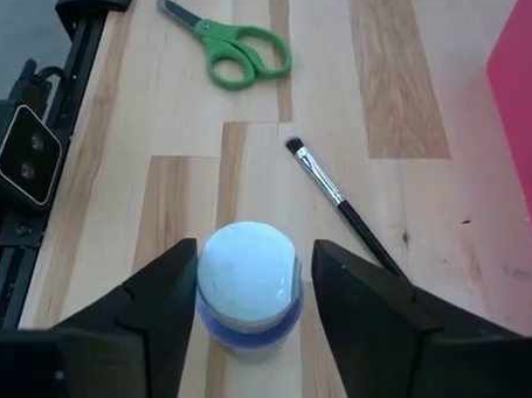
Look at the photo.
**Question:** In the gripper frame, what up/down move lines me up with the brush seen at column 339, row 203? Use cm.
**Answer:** 2.3 down

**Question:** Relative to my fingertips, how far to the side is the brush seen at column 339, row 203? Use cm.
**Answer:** 5.4 to the right

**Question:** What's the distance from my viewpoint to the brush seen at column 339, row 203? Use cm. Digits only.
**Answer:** 20.6

